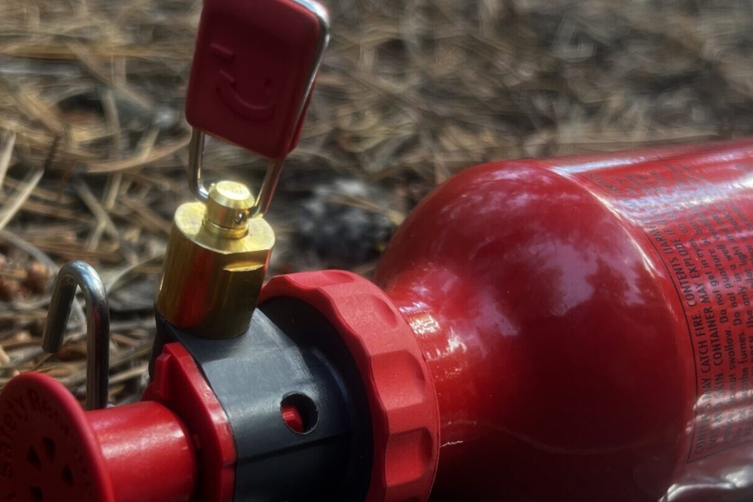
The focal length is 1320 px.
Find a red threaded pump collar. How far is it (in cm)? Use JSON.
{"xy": [385, 400], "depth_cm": 24.0}
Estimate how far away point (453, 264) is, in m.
0.274
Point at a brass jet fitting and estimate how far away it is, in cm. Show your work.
Position in the image: (215, 262)
Edge pixels: (198, 333), (235, 181)
Span in the image = √((235 - 198)² + (333 - 181)²) = 156 px
Real span ≈ 2.8 cm
Depth = focal length × real span / span in the image = 1320 × 2.8 / 156 = 23.7 cm
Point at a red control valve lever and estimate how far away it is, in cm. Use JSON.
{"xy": [252, 70], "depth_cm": 22.9}
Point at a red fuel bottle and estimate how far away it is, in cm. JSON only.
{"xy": [557, 359], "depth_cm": 25.9}
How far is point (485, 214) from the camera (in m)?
0.274
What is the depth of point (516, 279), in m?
0.264
